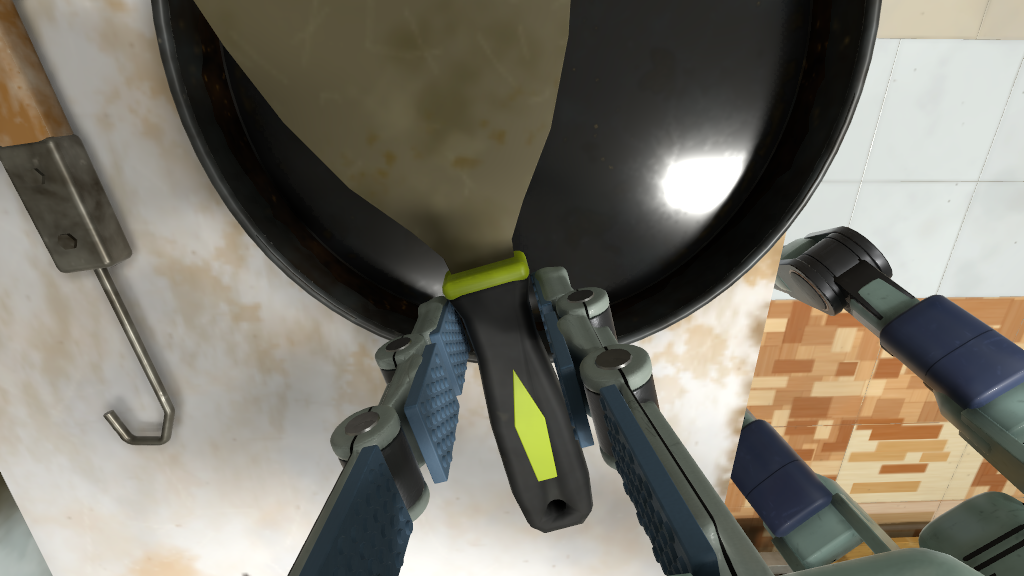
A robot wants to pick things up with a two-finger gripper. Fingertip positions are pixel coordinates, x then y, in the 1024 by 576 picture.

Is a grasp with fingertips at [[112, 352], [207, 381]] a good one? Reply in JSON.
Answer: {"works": true}

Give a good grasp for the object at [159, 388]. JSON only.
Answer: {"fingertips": [[125, 354], [186, 366]]}

